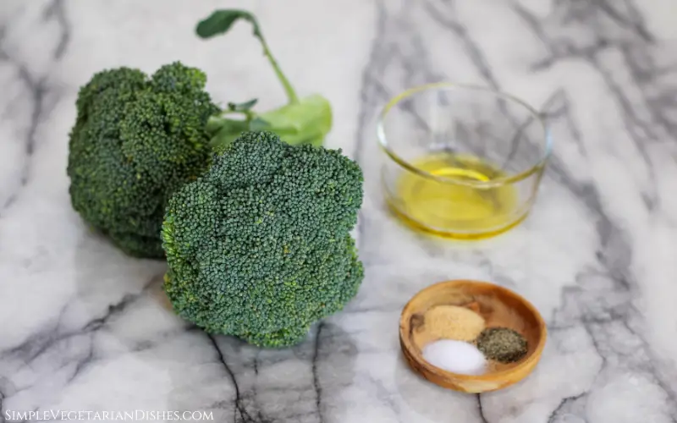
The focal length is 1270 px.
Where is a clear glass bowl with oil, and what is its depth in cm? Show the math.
Position in the image: (461, 159)
Edge pixels: (380, 142), (541, 173)
Span in pixels = √((541 - 380)² + (173 - 142)²) = 164 px
True span ≈ 10.1 cm
Depth = focal length · true span / span in pixels = 1270 · 10.1 / 164 = 78.2 cm
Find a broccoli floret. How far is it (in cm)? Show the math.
Position in the image: (264, 239)
Edge pixels: (201, 326), (330, 150)
Span in pixels = √((330 - 201)² + (326 - 150)²) = 218 px
True span ≈ 10.9 cm
Depth = focal length · true span / span in pixels = 1270 · 10.9 / 218 = 63.5 cm
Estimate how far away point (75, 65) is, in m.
0.855
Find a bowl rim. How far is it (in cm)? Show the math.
Position in the image: (457, 181)
Edge pixels: (377, 122), (552, 151)
Span in pixels = √((552 - 377)² + (151 - 122)²) = 177 px
True span ≈ 10.3 cm
Depth = focal length · true span / span in pixels = 1270 · 10.3 / 177 = 73.9 cm
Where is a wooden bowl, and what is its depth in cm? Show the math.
Position in the image: (492, 315)
Edge pixels: (399, 326), (545, 337)
Span in pixels = √((545 - 399)² + (337 - 326)²) = 146 px
True span ≈ 7.6 cm
Depth = focal length · true span / span in pixels = 1270 · 7.6 / 146 = 66.1 cm
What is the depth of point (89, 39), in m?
0.877
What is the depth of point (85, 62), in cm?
85.8
